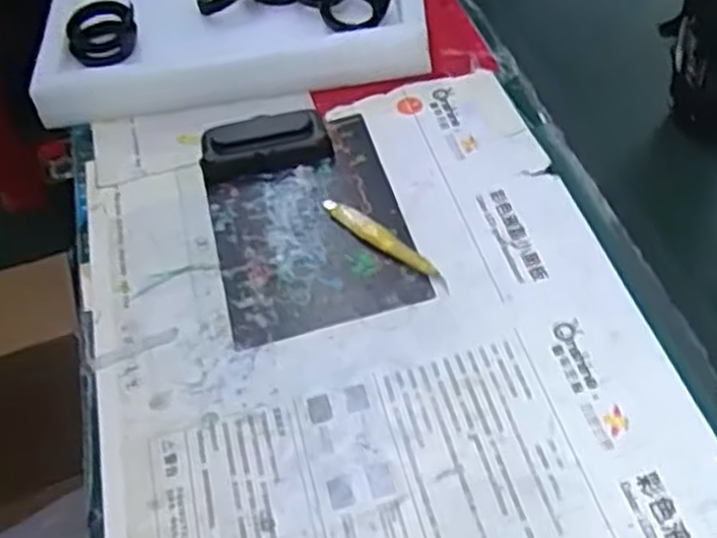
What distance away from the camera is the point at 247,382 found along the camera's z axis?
554mm

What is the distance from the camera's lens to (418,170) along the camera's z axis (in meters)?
0.66

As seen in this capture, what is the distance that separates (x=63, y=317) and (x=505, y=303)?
78.7 cm

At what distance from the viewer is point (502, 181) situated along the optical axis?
0.64 metres

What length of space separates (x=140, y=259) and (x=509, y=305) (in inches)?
11.16

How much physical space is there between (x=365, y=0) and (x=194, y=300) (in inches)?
14.07

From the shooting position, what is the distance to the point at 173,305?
601 millimetres

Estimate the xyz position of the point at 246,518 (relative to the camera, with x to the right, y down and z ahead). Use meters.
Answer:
(-0.067, 0.149, 0.494)

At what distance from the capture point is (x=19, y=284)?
1194mm

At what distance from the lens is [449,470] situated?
19.52 inches

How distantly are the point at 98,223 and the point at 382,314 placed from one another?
0.25 meters

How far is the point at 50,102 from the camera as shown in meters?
0.73

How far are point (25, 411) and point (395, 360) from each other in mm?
879

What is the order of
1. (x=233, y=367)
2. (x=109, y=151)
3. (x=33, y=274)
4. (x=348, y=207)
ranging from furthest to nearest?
1. (x=33, y=274)
2. (x=109, y=151)
3. (x=348, y=207)
4. (x=233, y=367)

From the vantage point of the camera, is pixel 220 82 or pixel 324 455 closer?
pixel 324 455

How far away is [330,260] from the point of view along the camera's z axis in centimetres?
61.7

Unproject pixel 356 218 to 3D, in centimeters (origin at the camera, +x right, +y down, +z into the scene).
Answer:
(-0.1, -3.9, 62.5)

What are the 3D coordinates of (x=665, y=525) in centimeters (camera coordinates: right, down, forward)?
(17.5, 14.6, 46.1)

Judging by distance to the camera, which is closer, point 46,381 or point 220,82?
point 220,82

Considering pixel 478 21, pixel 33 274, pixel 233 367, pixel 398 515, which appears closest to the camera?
pixel 398 515

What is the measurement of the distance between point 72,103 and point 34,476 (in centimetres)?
78.8

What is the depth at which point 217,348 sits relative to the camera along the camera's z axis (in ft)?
1.89

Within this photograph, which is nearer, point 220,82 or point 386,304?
point 386,304
